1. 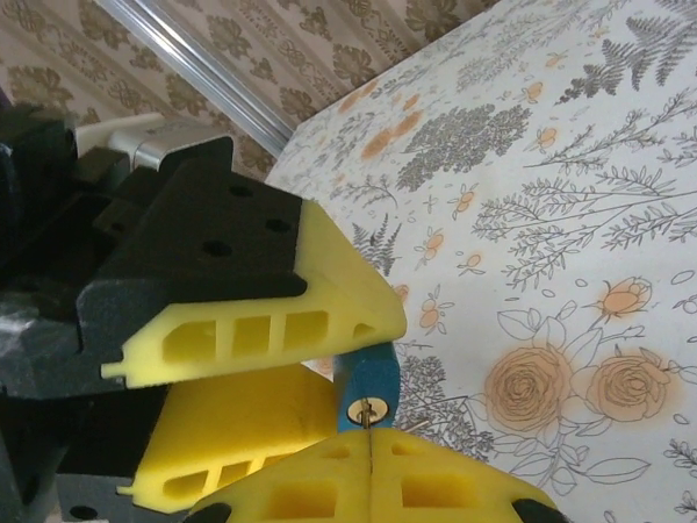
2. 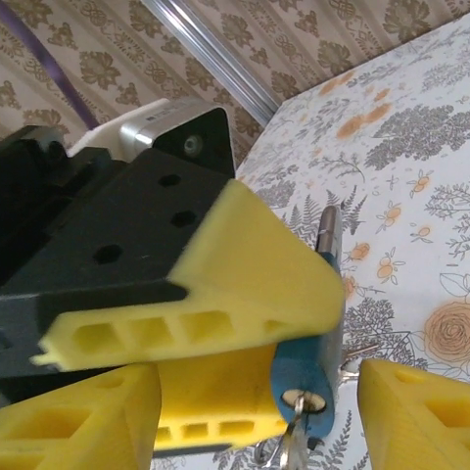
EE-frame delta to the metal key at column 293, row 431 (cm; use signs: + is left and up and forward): -0.7, -0.3, -1.2
